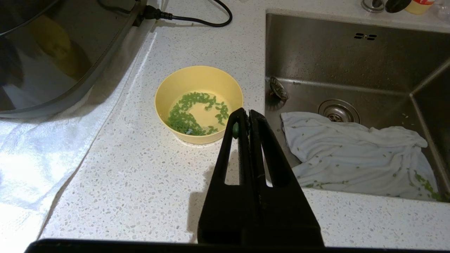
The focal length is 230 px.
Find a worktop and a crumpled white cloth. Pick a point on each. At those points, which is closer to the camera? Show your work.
Worktop: pixel (147, 183), depth ~ 27.8 cm
Crumpled white cloth: pixel (355, 155), depth ~ 51.1 cm
Compare the depths: 27.8 < 51.1
Closer to the camera: worktop
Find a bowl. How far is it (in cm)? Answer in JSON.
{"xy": [199, 104], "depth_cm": 32.8}
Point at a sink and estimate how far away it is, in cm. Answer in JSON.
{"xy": [344, 70], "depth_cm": 57.1}
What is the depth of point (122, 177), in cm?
28.1
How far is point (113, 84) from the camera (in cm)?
35.1
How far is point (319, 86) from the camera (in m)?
0.610
